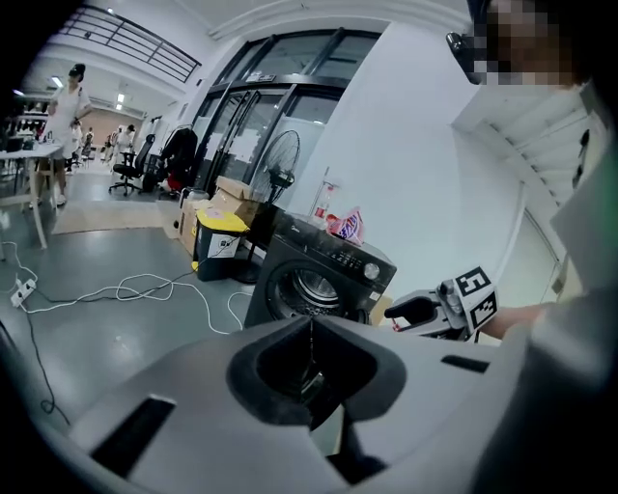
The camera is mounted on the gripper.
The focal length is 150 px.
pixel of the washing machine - [314, 280]
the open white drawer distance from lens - Not visible.
